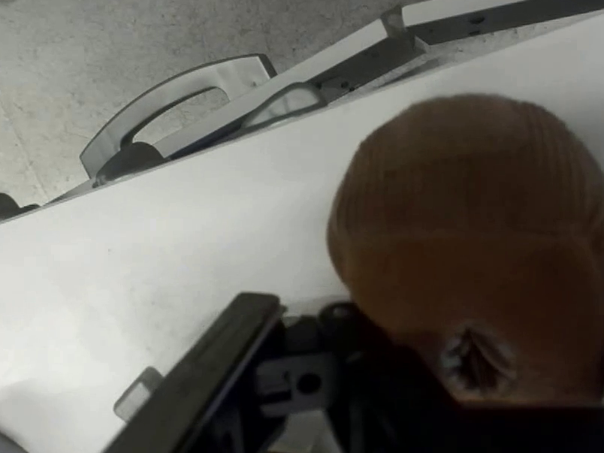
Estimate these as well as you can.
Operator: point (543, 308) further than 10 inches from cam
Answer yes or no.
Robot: No.
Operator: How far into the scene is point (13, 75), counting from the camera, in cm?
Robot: 72.6
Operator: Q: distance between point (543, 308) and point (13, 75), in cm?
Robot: 76.8
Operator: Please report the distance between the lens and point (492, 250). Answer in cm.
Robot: 10.4
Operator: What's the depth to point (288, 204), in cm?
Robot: 18.2
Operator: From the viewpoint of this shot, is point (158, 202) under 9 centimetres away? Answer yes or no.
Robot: No.
